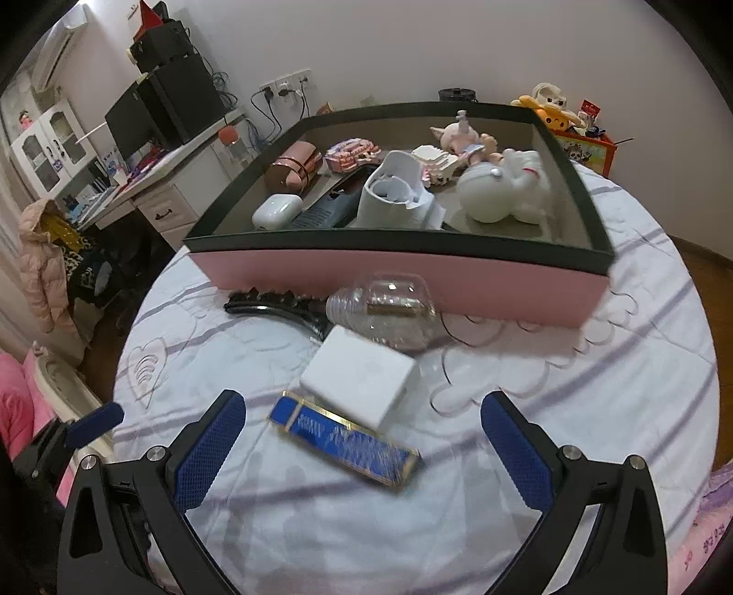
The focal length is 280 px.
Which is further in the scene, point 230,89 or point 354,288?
point 230,89

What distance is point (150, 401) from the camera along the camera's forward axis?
173 millimetres

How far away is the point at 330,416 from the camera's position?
0.132 m

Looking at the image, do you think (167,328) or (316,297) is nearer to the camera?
(316,297)

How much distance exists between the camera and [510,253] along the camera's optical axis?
111 millimetres

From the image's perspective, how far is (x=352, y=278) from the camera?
15.9 centimetres

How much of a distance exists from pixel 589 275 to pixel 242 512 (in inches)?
8.52

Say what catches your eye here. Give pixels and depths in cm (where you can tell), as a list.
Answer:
- white quilt (595,366): 11.5 cm
- clear bulb-shaped bottle (390,311)
- white earbud case (276,211): 23.2 cm
- blue-and-gold rectangular case (344,441): 12.3 cm

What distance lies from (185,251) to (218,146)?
890 millimetres

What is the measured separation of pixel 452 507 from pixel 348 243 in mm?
138

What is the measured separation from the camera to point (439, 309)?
0.524 ft

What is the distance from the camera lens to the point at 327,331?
173 millimetres

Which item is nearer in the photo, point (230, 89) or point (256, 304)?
point (256, 304)

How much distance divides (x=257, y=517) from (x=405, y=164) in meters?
0.233

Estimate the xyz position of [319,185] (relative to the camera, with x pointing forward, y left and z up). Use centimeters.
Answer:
(27.4, 4.4, 13.5)

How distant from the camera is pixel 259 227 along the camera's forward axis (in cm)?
24.1

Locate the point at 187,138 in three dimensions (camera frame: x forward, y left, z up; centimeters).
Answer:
(76.6, 66.0, 66.5)

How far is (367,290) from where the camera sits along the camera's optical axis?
5.85 inches
